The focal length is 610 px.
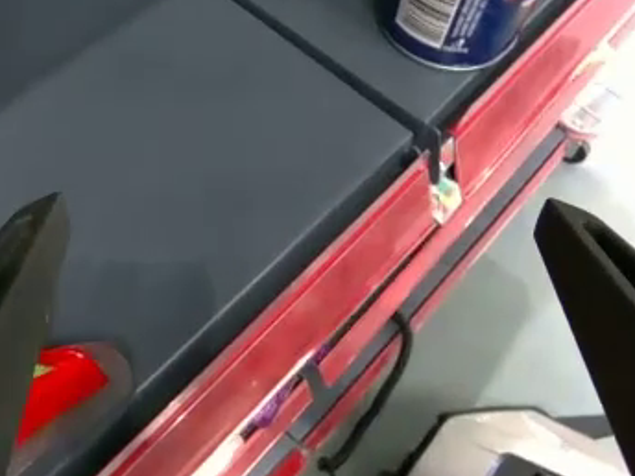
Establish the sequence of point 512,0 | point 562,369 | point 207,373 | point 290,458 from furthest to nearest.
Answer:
point 562,369, point 290,458, point 512,0, point 207,373

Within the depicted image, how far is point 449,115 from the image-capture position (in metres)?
0.281

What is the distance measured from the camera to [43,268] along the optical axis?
108 mm

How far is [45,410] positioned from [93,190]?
9.0 centimetres

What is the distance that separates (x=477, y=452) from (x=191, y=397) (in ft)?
2.741

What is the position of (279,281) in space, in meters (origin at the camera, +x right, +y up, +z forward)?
(-0.015, -0.017, 0.233)

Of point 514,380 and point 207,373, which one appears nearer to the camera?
point 207,373

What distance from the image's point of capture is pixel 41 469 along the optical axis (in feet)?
0.619

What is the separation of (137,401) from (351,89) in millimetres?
163

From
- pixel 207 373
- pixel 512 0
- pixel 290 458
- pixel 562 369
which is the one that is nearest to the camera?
pixel 207 373

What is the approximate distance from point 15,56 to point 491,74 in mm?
221

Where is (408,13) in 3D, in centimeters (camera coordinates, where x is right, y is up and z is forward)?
(3.9, 10.0, 27.8)

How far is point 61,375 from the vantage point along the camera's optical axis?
0.198 m

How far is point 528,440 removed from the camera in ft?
3.225

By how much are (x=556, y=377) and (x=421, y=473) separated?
409 mm

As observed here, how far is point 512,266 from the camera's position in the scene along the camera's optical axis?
1.274 meters

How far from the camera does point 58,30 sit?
0.911 feet

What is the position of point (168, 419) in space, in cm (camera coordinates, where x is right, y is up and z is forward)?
(-5.2, -6.3, 20.6)

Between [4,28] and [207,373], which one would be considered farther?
[4,28]

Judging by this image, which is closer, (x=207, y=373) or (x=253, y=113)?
(x=207, y=373)

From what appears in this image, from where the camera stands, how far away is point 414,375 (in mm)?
1133

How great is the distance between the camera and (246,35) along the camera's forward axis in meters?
0.288
